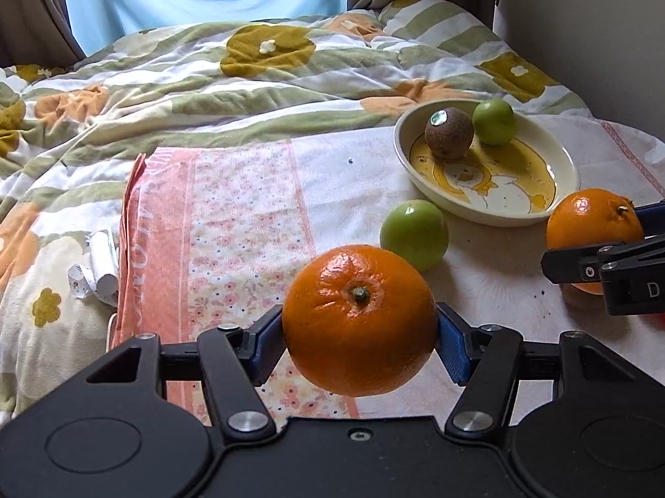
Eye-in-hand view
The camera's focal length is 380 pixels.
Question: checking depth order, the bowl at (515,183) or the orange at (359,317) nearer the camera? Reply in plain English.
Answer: Comparing the bowl at (515,183) and the orange at (359,317), the smaller distance from the camera belongs to the orange.

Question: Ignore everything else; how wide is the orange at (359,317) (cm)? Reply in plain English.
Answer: The orange at (359,317) is approximately 5.1 cm in width.

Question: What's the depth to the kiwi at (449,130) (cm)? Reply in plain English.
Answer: From the lens, the kiwi at (449,130) is about 36.4 cm away.

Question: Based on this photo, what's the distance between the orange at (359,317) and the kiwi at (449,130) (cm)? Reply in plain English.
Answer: Measured in 3D, the distance from the orange at (359,317) to the kiwi at (449,130) is 29.2 cm.

